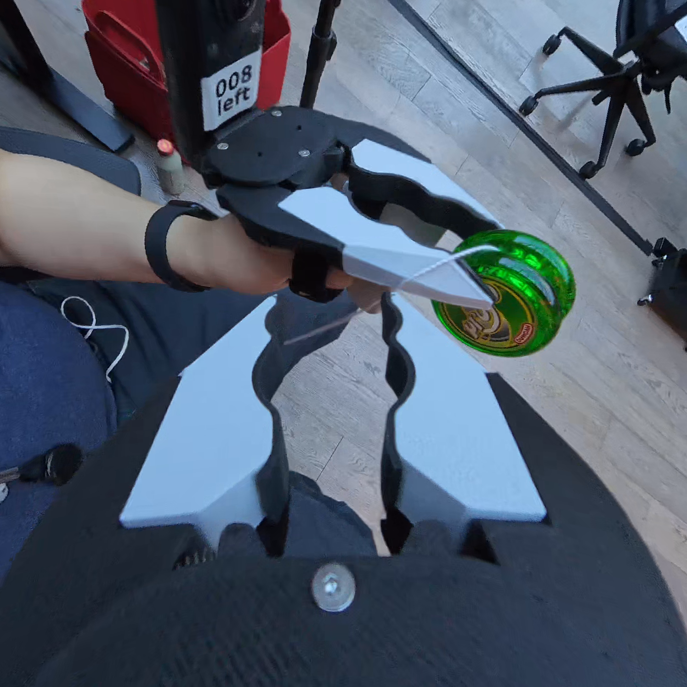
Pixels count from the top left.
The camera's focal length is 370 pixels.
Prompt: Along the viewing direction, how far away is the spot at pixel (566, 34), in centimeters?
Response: 156.1 cm

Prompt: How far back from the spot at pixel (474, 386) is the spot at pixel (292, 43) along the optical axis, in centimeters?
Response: 115.3 cm

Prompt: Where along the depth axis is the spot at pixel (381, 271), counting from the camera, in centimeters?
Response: 15.4 cm

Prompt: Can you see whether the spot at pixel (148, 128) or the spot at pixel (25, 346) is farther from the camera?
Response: The spot at pixel (148, 128)

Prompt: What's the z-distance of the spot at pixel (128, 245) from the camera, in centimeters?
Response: 26.7 cm

